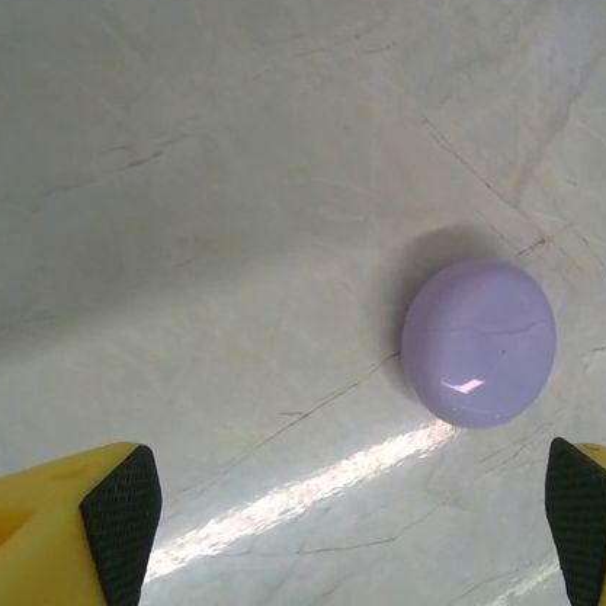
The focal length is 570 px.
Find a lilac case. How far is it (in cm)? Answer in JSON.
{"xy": [477, 342], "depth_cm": 15.9}
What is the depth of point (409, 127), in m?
0.17
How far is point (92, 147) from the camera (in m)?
0.13
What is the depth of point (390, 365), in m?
0.17
